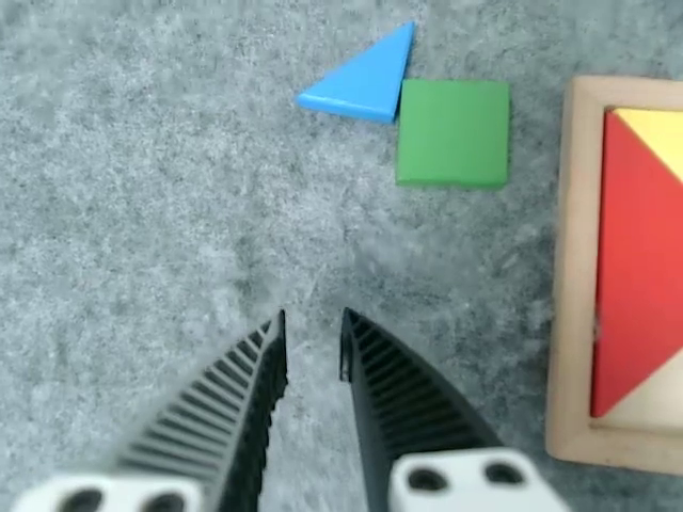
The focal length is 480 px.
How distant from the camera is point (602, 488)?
140 mm

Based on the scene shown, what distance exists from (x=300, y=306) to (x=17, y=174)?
9.6 cm

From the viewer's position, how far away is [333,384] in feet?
0.481

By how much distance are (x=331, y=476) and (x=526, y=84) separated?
0.426ft

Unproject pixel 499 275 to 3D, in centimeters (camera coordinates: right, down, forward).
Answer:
(5.1, 0.8, 14.5)

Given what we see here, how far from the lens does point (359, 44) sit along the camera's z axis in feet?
0.486

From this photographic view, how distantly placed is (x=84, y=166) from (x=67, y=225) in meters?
0.019

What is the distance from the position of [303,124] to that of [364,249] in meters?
0.042

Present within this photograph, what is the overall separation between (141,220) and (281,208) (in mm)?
43

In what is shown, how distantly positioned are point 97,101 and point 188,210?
0.044m

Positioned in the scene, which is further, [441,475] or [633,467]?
[633,467]

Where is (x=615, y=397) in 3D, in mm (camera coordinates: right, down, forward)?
(76, 39, 130)

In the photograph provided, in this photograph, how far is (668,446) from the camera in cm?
12.9

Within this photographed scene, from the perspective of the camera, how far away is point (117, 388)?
0.145m

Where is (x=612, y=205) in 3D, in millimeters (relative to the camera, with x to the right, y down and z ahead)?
(77, -12, 133)

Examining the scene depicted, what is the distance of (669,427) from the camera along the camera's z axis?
0.441 ft

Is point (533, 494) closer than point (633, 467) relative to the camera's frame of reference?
Yes

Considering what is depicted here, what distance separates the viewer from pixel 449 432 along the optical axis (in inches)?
3.33

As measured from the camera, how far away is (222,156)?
148 millimetres

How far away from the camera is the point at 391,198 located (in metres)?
0.145
